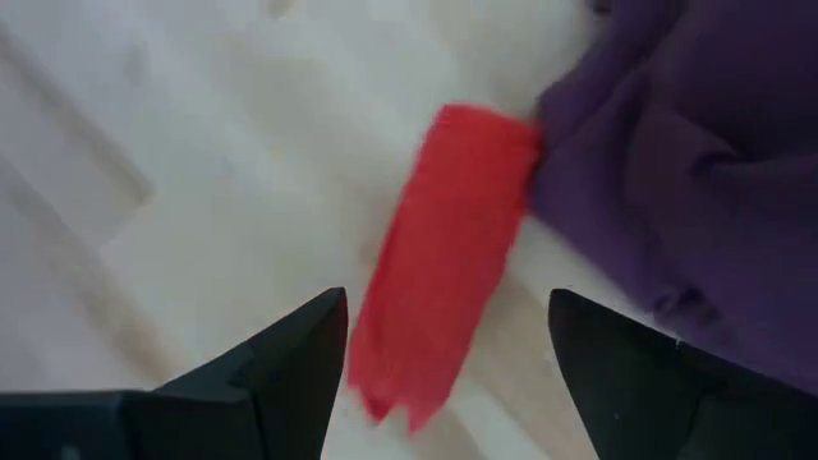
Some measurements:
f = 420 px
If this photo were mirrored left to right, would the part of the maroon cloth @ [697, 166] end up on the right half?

no

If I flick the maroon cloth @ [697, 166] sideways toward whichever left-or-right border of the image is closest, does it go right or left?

right

